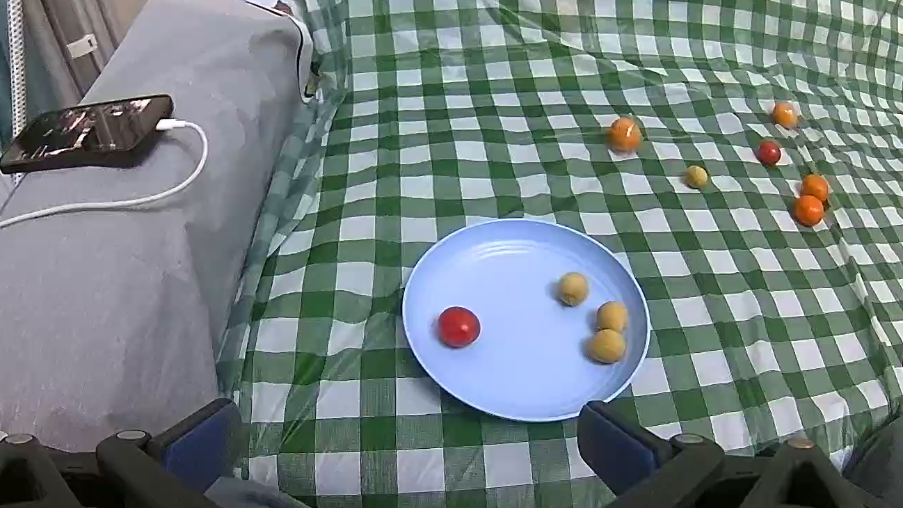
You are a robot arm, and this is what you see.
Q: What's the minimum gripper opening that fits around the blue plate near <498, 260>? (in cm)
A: 19 cm.
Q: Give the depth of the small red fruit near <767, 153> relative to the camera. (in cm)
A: 52 cm.
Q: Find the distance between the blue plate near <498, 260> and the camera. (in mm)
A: 442 mm.
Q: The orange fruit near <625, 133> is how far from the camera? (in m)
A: 0.53 m.
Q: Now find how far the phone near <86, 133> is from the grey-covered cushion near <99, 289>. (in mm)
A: 145 mm.
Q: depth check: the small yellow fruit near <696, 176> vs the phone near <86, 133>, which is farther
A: The small yellow fruit.
